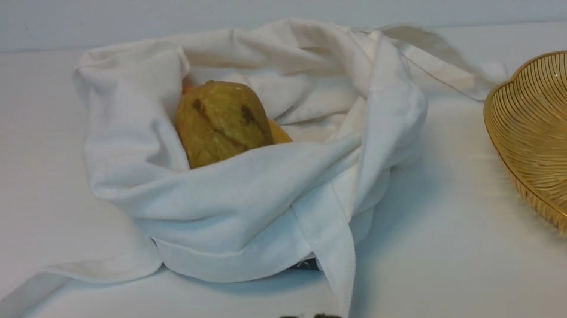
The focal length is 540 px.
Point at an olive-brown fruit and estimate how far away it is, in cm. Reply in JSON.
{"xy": [220, 122], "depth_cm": 25.7}
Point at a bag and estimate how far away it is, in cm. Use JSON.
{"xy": [247, 209], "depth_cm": 24.9}
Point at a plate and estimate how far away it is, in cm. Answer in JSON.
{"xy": [547, 119], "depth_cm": 39.6}
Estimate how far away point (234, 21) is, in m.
0.57
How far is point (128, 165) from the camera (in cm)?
25.1
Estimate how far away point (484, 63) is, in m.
0.53
